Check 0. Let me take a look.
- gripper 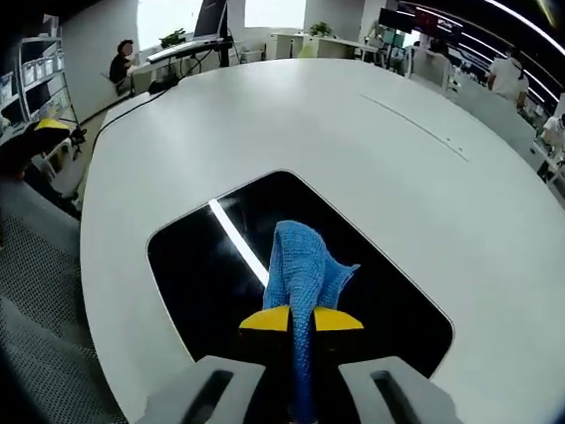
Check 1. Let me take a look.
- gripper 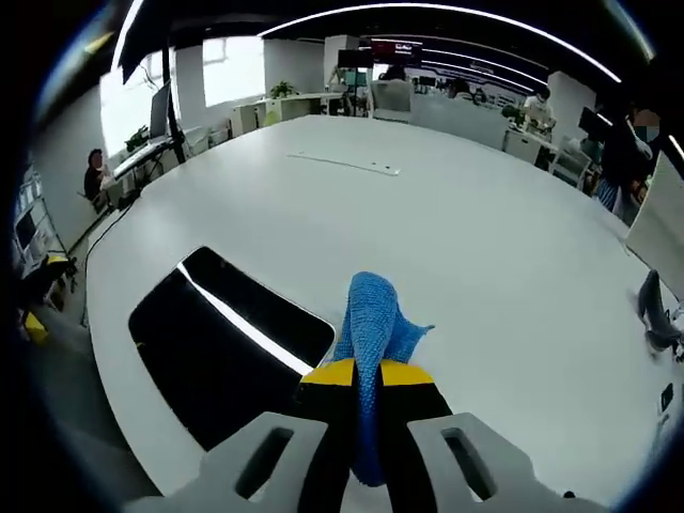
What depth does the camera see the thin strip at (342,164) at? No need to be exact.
45 cm
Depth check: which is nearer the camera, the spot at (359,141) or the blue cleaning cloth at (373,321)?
the blue cleaning cloth at (373,321)
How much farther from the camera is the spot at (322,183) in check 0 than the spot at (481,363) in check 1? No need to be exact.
5 cm
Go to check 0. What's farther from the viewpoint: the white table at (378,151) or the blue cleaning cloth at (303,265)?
the white table
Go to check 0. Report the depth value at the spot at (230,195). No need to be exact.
19 cm
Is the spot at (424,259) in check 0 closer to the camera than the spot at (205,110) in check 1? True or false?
true
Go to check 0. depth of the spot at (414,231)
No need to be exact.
17 cm
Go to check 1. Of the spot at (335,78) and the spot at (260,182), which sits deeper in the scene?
the spot at (335,78)
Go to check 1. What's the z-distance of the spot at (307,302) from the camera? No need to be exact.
20 cm
